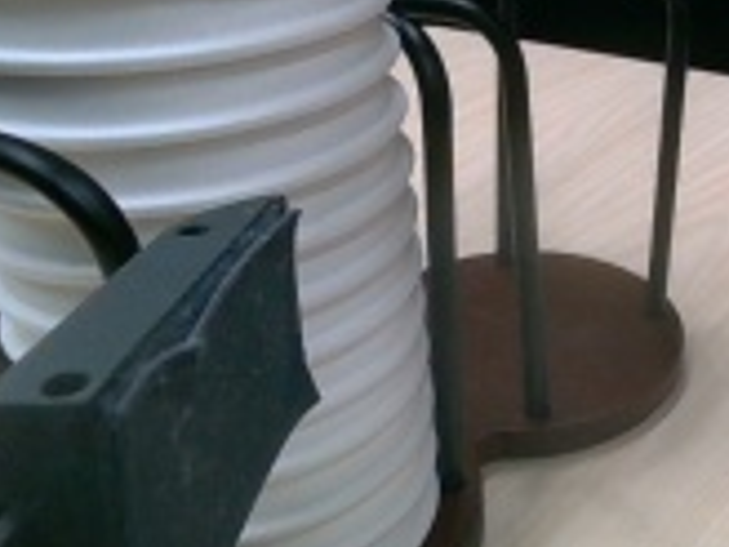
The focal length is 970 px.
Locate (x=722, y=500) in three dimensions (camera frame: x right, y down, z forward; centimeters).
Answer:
(9.5, 6.1, 25.0)

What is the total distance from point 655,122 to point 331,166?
369mm

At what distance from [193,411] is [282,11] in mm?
98

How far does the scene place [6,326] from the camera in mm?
204

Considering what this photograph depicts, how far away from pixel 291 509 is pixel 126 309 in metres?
0.133

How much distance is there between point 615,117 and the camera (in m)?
0.511

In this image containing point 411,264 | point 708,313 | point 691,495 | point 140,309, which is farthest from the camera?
point 708,313

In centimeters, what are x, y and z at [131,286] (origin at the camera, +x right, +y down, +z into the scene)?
(-1.8, 0.1, 8.3)

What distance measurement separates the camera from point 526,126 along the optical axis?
23.3cm

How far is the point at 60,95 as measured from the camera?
0.163m

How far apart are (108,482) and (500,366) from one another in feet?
0.770

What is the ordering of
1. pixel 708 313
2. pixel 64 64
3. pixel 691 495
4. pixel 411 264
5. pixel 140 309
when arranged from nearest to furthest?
1. pixel 140 309
2. pixel 64 64
3. pixel 411 264
4. pixel 691 495
5. pixel 708 313

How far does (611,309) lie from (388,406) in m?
0.134

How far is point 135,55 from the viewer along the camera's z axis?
0.512ft

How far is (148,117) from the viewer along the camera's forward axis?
6.42 inches

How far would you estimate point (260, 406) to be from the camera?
94mm

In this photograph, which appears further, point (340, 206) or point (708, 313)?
point (708, 313)

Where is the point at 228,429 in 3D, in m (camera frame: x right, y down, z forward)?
(-0.011, 0.013, 0.087)

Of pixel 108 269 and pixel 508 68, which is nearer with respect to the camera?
pixel 108 269

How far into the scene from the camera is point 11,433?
71 mm

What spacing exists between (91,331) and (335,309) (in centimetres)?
11.6

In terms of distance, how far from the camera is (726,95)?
0.527 m
